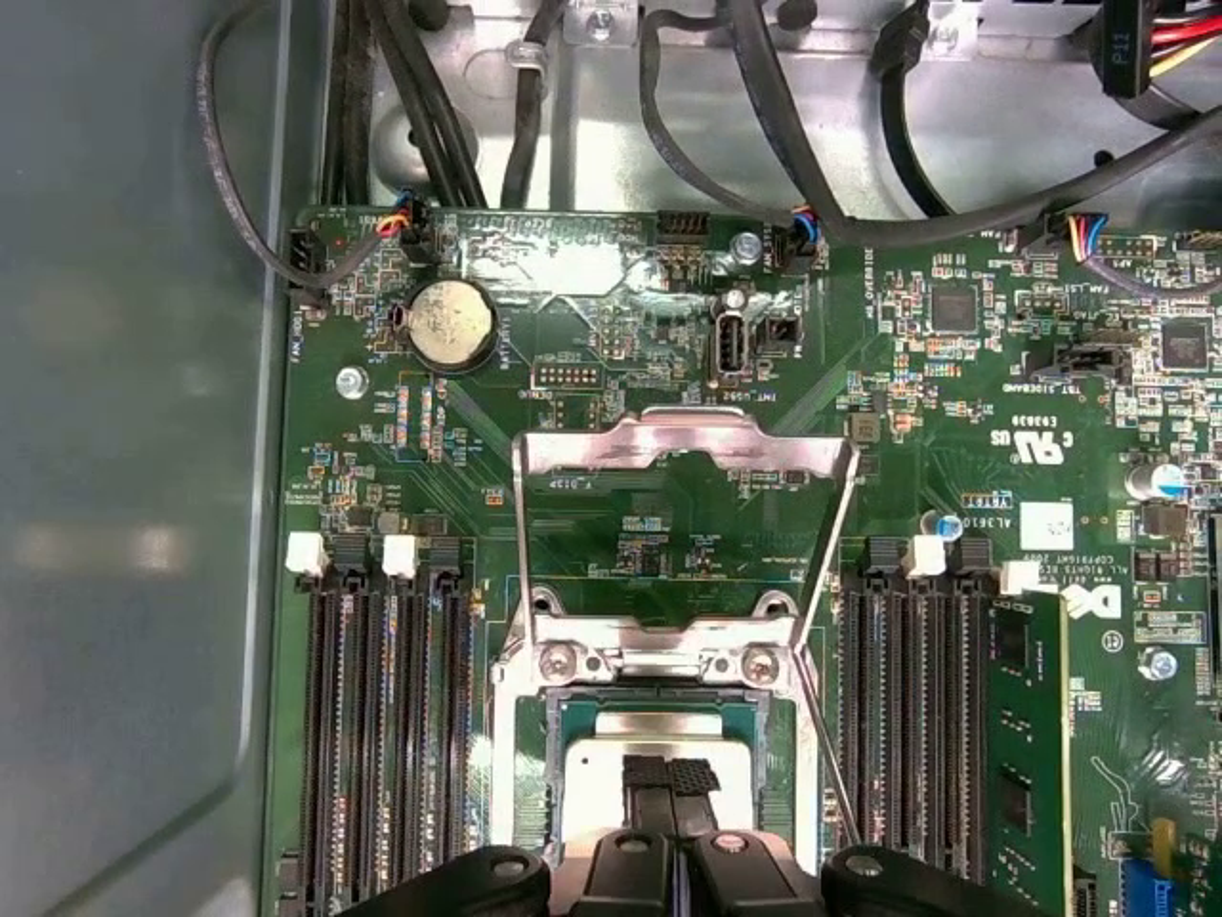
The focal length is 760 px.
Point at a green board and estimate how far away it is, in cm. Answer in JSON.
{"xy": [919, 352], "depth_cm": 18.5}
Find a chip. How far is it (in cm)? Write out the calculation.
Pixel: (1186, 335)
Endpoints: (1186, 319), (1186, 369)
Size in the image = 369 − 319 = 50 px
Real size ≈ 1.2 cm
Depth = focal length × real size ÷ size in the image = 760 × 1.2 ÷ 50 = 18.2 cm
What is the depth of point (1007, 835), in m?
0.163
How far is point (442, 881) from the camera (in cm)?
8.9
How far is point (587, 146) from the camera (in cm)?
20.2
